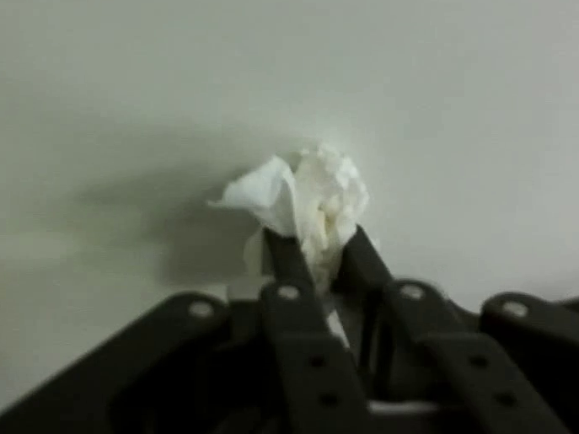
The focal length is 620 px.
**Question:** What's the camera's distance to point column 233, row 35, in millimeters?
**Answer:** 143 millimeters

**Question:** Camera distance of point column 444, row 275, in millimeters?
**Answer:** 212 millimeters

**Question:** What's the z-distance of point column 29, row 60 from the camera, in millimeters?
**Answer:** 138 millimeters

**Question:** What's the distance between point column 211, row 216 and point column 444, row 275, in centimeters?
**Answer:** 8.1 centimeters

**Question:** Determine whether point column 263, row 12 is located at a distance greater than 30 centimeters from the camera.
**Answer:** No

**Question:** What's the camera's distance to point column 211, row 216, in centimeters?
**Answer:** 18.0 centimeters

